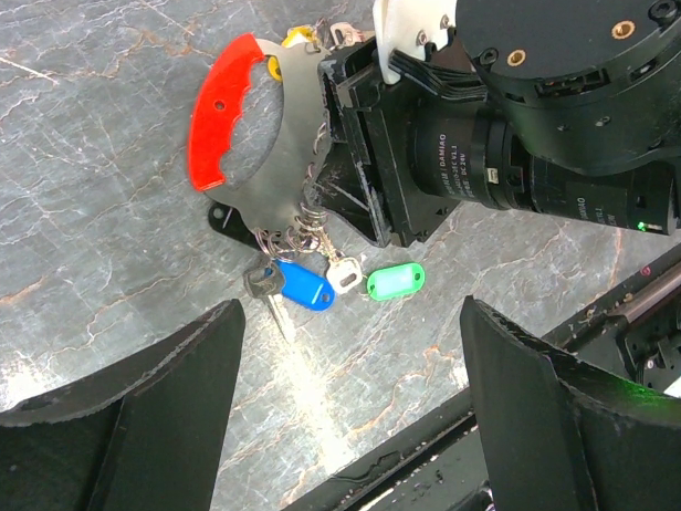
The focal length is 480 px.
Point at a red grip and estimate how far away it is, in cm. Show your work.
Location: (218, 107)
Opposite edges: (195, 103), (238, 117)
Apparent size = √((238 − 195)² + (117 − 103)²) = 45 px
Real size ≈ 2.8 cm
Distance from the camera = focal length × real size / apparent size = 480 × 2.8 / 45 = 29.9 cm
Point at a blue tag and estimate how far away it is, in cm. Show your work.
Location: (306, 289)
Opposite edges: (284, 277), (333, 302)
Apparent size = √((333 − 284)² + (302 − 277)²) = 55 px
Real size ≈ 3.8 cm
Distance from the camera = focal length × real size / apparent size = 480 × 3.8 / 55 = 33.2 cm
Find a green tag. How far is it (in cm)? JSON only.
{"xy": [397, 281], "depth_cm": 34.6}
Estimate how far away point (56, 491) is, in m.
0.057
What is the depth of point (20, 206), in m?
0.259
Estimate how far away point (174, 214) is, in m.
0.293
